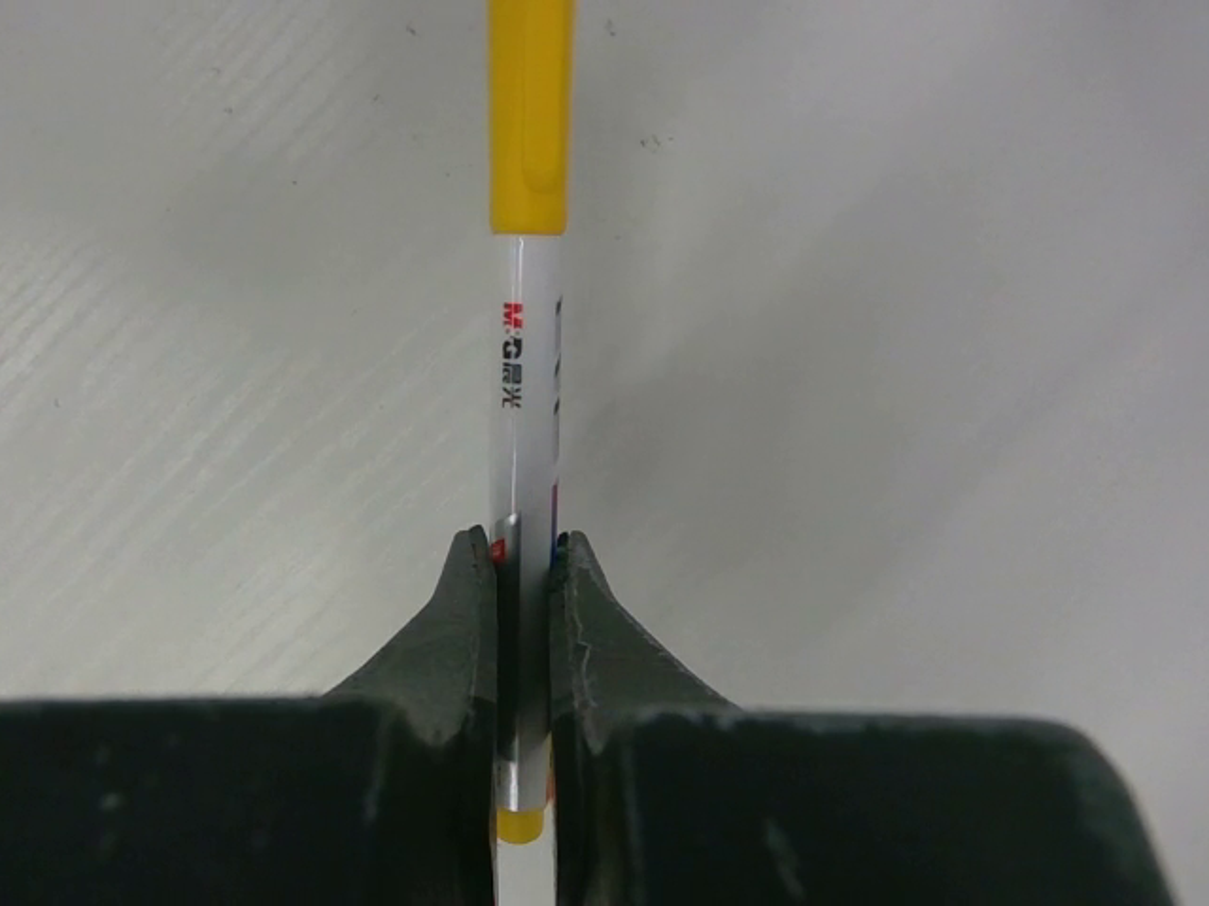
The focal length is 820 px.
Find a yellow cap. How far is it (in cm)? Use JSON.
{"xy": [522, 193], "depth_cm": 10.9}
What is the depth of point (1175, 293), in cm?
18.6
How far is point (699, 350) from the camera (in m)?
0.174
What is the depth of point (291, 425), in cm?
16.6
